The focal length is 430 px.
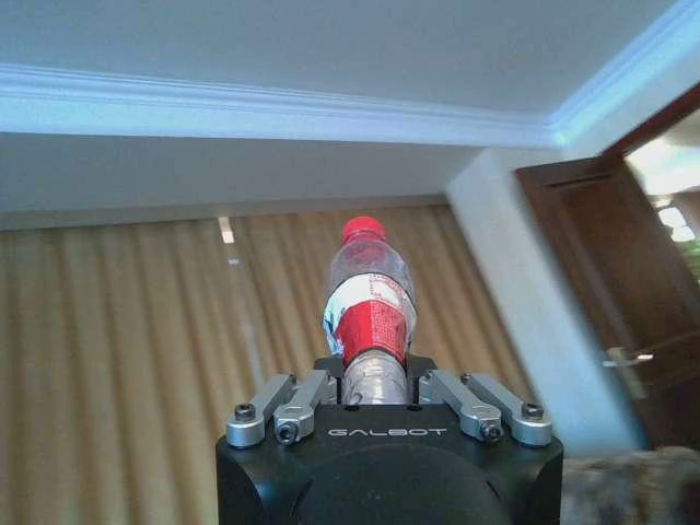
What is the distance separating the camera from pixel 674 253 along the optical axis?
2134 mm

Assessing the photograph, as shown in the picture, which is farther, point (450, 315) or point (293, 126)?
point (450, 315)

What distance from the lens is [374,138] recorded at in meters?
2.00

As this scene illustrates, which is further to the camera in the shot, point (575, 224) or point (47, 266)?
point (575, 224)

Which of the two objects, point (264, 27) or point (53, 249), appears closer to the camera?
point (264, 27)

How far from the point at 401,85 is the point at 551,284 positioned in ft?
3.92

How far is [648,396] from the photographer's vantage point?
1.83 m

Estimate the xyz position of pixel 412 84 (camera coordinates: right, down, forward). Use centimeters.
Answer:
(28.7, -85.9, 201.4)

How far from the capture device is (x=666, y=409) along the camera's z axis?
1.83m

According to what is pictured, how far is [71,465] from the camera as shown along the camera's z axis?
64.08 inches

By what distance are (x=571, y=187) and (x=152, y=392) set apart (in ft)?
7.32

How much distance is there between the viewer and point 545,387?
7.269 ft

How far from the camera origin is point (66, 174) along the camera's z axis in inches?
62.96

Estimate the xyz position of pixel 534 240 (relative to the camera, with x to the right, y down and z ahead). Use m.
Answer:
(0.913, -0.138, 2.148)

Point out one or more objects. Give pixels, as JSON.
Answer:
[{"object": "bottle", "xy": [371, 310]}]

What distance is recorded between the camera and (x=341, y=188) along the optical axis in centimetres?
231.0

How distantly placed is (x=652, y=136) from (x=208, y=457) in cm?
262.7

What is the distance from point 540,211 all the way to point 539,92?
0.76 metres
